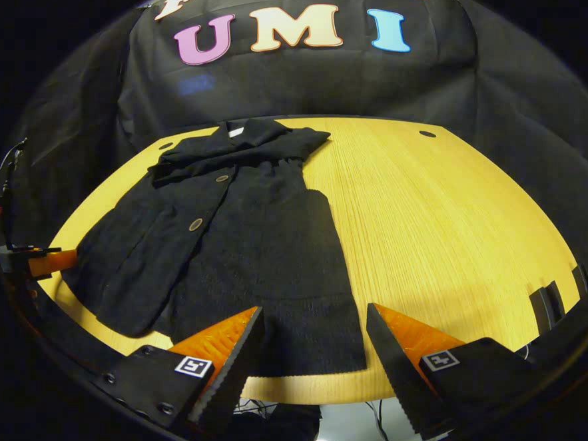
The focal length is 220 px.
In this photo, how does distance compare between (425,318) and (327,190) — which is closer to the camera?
(425,318)

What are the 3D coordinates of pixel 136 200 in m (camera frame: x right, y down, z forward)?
(-0.278, -0.045, 0.311)

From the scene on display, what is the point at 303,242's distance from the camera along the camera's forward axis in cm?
23.0

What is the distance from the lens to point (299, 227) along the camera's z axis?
0.25 metres

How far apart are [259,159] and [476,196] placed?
389mm

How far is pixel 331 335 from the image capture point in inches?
5.91

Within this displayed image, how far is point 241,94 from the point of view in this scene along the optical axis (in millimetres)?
781

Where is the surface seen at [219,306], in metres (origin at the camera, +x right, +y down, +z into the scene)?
(-0.069, 0.086, 0.177)

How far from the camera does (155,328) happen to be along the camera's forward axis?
0.16 metres

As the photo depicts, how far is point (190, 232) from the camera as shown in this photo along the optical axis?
0.819 feet

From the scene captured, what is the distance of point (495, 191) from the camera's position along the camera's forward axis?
0.943 feet

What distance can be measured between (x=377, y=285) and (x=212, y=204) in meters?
0.24

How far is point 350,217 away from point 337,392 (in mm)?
215

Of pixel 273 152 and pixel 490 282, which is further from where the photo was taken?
pixel 273 152

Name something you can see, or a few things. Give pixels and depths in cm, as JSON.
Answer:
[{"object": "table", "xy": [439, 228], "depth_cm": 23.0}, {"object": "garment", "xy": [234, 242], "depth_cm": 23.7}]

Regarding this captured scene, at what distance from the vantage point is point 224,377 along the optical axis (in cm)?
6.5

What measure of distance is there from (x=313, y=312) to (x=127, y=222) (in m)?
0.31

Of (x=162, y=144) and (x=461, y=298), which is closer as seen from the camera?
(x=461, y=298)
